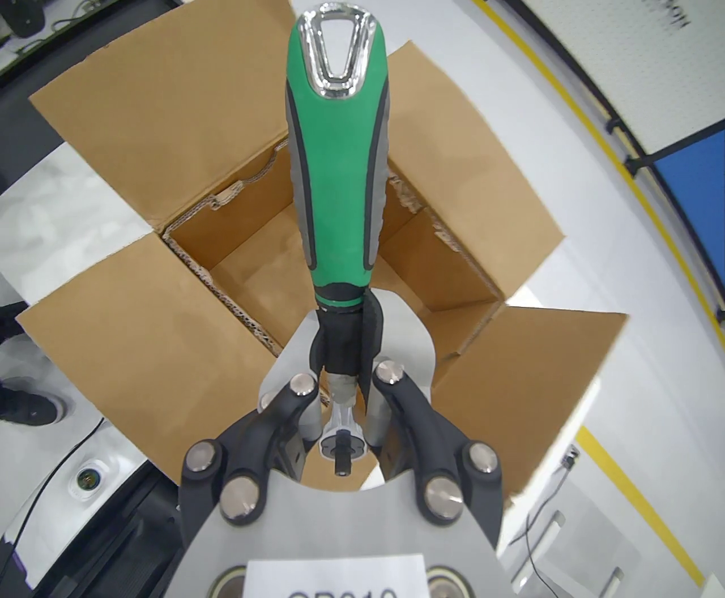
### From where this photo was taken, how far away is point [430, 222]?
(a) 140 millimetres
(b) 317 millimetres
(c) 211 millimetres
b

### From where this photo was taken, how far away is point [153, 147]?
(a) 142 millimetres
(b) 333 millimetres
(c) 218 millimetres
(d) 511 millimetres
c

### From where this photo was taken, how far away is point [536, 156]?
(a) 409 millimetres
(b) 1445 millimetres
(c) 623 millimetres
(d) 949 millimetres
b

